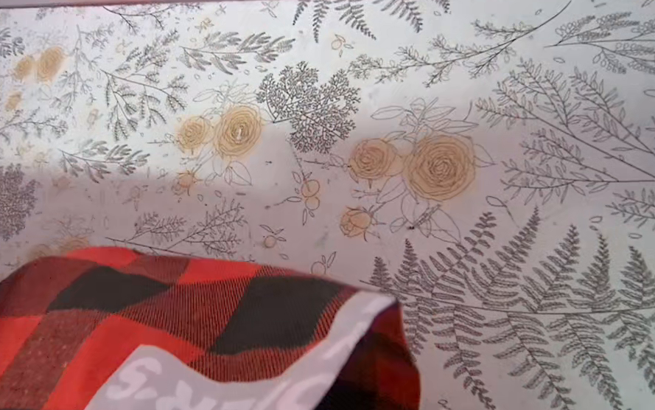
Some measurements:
Looking at this photo, what's the depth of the surface at 460,1?
A: 33.7 centimeters
B: 19.9 centimeters
C: 56.9 centimeters

A

Between the surface at 158,137 and the surface at 408,88, which is at greater depth?
A: the surface at 158,137
B: the surface at 408,88

A

Which has the larger depth value, the surface at 642,205 or the surface at 131,232?
A: the surface at 642,205
B: the surface at 131,232

B

Estimate the distance from the camera to the surface at 225,197.
A: 53.0 centimeters
B: 34.9 centimeters
C: 15.1 centimeters
D: 22.9 centimeters

B

Along the viewing direction, how far away is the surface at 196,226?
A: 34.9 centimeters
B: 19.5 centimeters

A

How far do you reckon the surface at 460,1 is from the surface at 196,226?
A: 42.2 centimeters
B: 147.0 centimeters
C: 78.8 centimeters
D: 22.6 centimeters

D

Compute the norm of the vector from the surface at 642,205 to the surface at 408,88.
A: 22.0 centimeters
B: 13.8 centimeters

B

